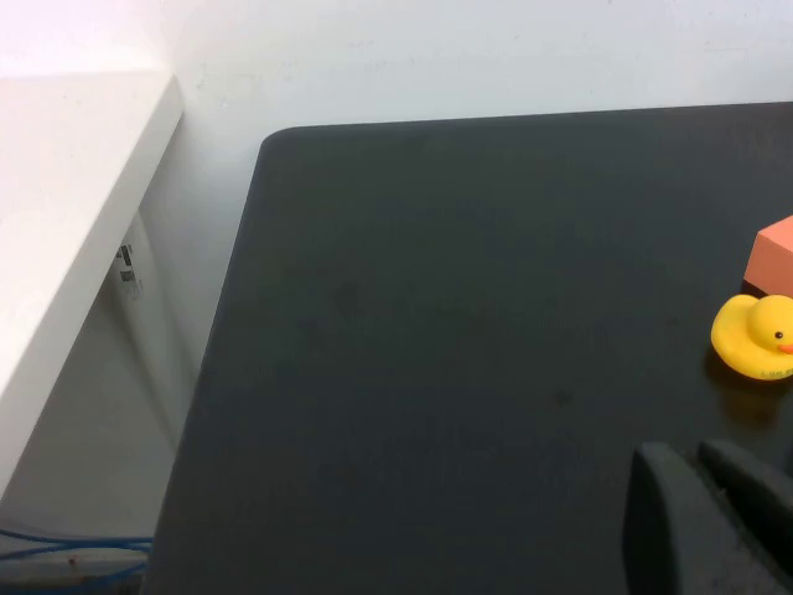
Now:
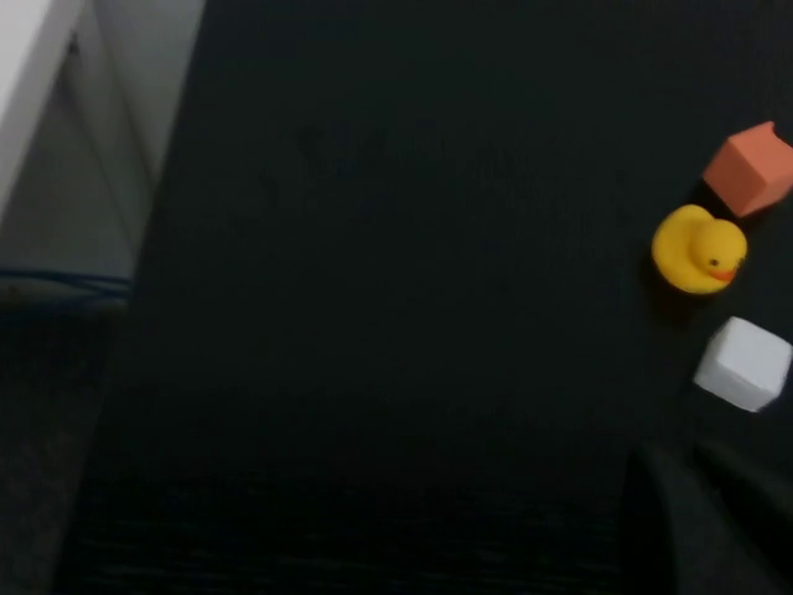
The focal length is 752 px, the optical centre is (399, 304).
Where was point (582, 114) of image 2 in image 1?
[609, 242]
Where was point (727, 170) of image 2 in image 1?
[765, 260]
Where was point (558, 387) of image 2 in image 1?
hidden
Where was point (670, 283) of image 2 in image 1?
[742, 373]
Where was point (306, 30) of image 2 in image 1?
[337, 215]
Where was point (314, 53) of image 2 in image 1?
[345, 231]
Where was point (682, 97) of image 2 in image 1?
[703, 217]
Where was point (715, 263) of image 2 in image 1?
[780, 335]
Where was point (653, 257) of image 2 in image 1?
[716, 350]
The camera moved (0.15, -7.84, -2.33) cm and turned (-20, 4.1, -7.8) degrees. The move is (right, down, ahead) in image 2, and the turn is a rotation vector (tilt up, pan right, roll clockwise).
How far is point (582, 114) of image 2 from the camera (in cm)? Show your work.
Same point in image 1: (609, 242)
Lens distortion: small
Without the rotation = (609, 242) rotated by (20, -4.1, 7.8) degrees = (593, -8)
Disparity in y = -8 - 114 = -122 px
Pixels from centre = -8 - 304 = -312 px
Depth = (focal length * move down - pixels from centre * move ahead) / disparity = (752 * (-7.84) - (-312) * (-2.33)) / (-122) = (-5895.68 - 726.96) / (-122) = -6622.64 / (-122) = 54.3 cm
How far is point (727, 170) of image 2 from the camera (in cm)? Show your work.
Same point in image 1: (765, 260)
Lens distortion: small
Without the rotation = (765, 260) rotated by (20, -4.1, 7.8) degrees = (745, 38)
Disparity in y = 38 - 170 = -132 px
Pixels from centre = 38 - 304 = -266 px
Depth = (focal length * move down - pixels from centre * move ahead) / disparity = (752 * (-7.84) - (-266) * (-2.33)) / (-132) = (-5895.68 - 619.78) / (-132) = -6515.46 / (-132) = 49.4 cm
